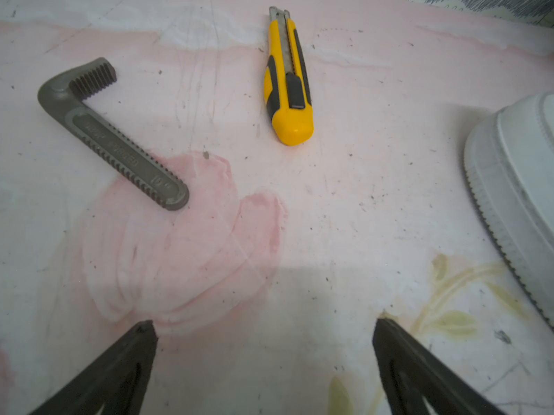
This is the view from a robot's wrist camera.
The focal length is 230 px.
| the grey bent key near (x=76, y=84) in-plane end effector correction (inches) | left by 4.9, up by 3.3 |
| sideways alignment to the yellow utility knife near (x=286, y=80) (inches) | right by 0.6 |
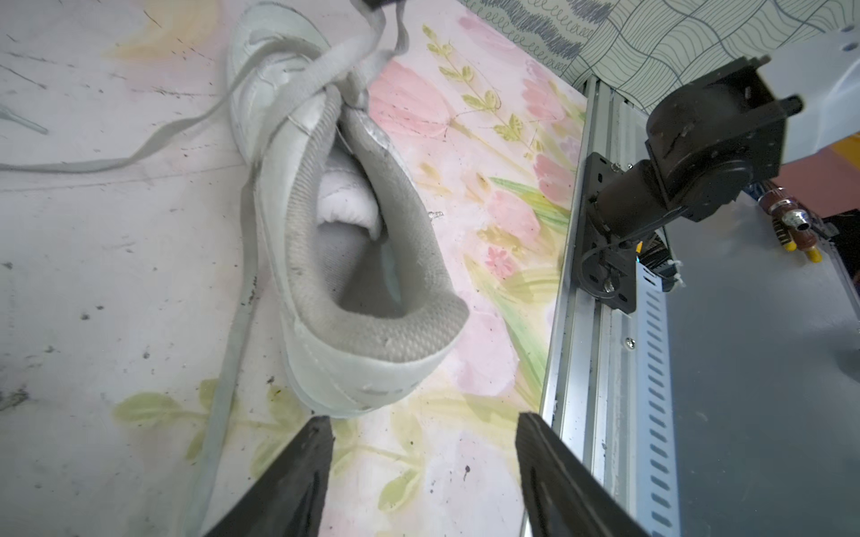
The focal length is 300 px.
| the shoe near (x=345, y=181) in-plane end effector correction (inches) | left by 1.5, up by 2.1 |
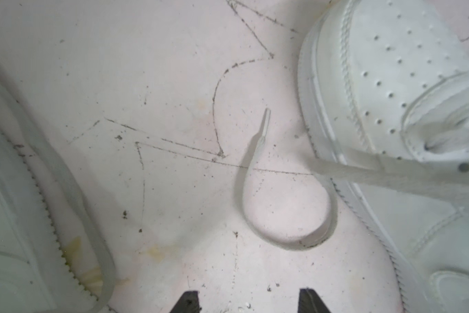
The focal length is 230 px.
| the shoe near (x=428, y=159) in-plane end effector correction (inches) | right by 3.0, up by 1.9 |
